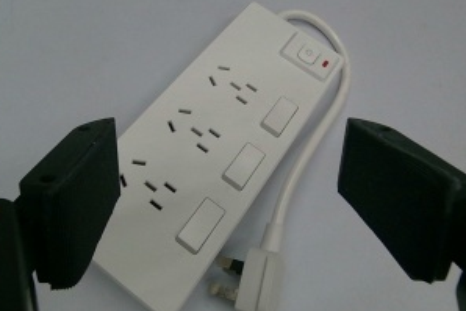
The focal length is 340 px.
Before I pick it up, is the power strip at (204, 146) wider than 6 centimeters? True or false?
True.
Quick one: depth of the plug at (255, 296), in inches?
Depth: 6.5 inches.
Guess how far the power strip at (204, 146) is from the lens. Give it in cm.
Close to 20.5 centimeters.
